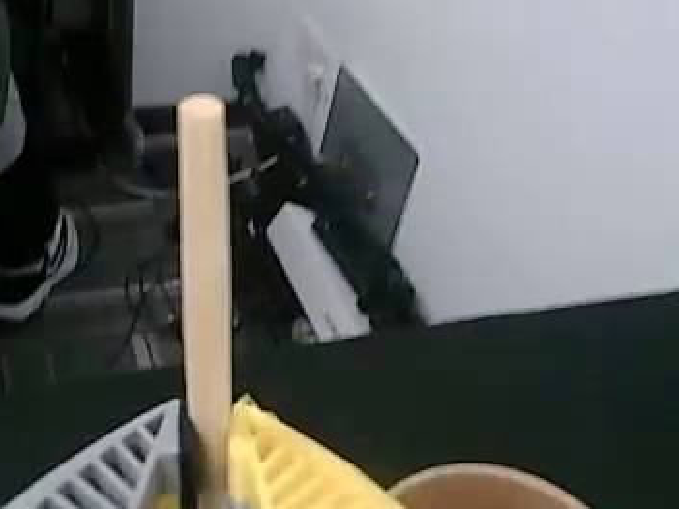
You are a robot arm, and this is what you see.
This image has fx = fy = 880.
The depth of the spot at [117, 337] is 120.1 cm.
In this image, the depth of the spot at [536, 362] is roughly 52.7 cm.
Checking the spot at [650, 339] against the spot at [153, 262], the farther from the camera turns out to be the spot at [153, 262].
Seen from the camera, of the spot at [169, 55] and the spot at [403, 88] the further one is the spot at [169, 55].
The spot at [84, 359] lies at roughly 116.2 cm from the camera.
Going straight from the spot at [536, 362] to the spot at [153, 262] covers 88.5 cm.
